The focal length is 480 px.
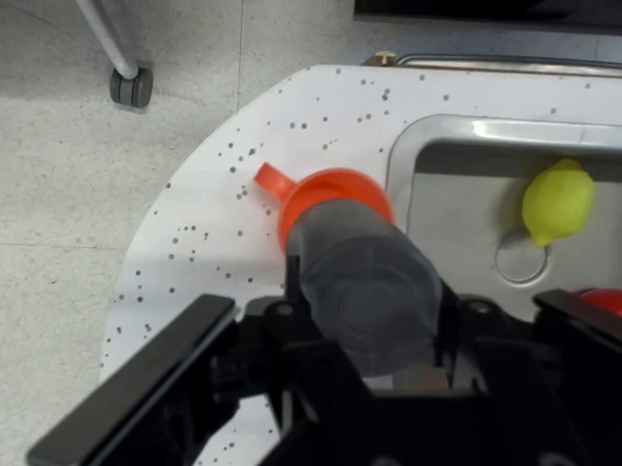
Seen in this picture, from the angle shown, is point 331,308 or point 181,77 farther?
point 181,77

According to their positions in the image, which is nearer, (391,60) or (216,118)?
(391,60)

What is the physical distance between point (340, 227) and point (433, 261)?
213 mm

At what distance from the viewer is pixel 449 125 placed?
0.27 m

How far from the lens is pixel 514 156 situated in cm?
34.1

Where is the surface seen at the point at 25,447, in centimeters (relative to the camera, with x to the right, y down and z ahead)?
(-53.9, 40.7, 86.5)

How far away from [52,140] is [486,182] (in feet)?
2.37

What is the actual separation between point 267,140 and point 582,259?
0.25 metres

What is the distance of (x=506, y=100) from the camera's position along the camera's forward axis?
0.890 feet

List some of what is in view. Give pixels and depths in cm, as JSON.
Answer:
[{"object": "orange cup", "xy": [337, 180], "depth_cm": 22.9}, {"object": "grey bottle", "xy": [370, 292], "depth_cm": 13.9}]

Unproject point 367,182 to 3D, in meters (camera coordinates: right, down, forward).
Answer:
(0.027, -0.024, 0.229)

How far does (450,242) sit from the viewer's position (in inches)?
13.81

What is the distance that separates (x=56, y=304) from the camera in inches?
32.60

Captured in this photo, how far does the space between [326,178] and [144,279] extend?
0.12m

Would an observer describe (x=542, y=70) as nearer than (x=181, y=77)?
Yes

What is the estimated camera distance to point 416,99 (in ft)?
0.87

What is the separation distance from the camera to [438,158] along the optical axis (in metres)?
0.34

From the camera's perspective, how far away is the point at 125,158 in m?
0.80
